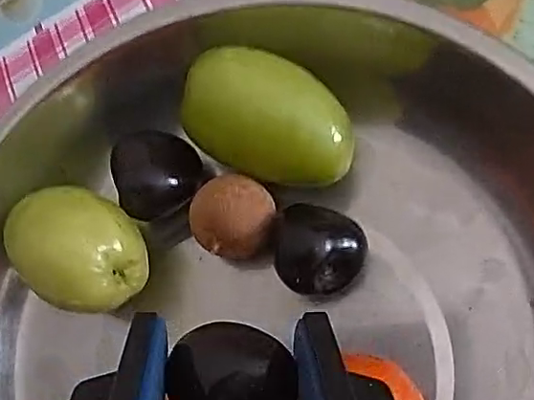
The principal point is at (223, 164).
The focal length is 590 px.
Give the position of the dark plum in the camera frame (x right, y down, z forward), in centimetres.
(0.2, 3.9, 10.7)

